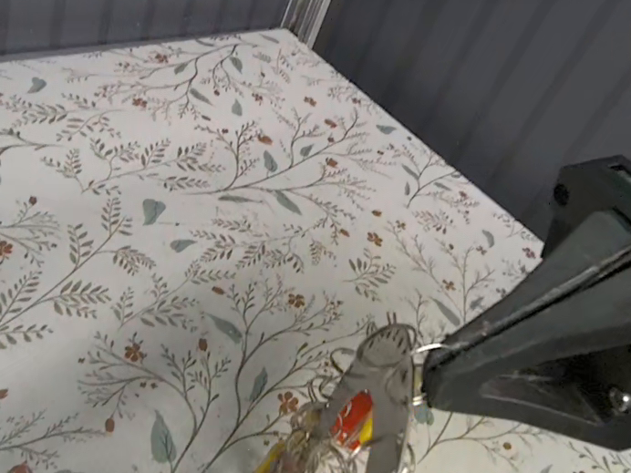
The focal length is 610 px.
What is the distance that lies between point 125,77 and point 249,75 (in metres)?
0.15

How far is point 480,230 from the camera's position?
66.6 centimetres

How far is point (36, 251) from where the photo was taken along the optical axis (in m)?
0.42

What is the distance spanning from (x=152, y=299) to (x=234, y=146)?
0.697 feet

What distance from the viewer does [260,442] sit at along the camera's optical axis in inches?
15.14

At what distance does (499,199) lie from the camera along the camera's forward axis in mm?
776

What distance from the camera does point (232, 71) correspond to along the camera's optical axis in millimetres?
697

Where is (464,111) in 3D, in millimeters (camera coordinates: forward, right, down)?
(777, 185, -147)

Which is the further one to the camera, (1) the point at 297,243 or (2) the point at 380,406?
(1) the point at 297,243

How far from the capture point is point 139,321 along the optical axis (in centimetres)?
41.0

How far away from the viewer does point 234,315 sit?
1.468 ft

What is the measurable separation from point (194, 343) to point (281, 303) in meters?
0.08

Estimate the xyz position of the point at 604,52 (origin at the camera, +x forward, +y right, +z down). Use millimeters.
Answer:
(661, 304, -183)

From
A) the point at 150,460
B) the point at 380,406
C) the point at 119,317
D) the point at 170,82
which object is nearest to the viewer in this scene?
the point at 380,406

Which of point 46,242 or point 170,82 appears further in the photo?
point 170,82

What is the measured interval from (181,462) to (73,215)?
7.75 inches

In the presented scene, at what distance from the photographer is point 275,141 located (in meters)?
0.63
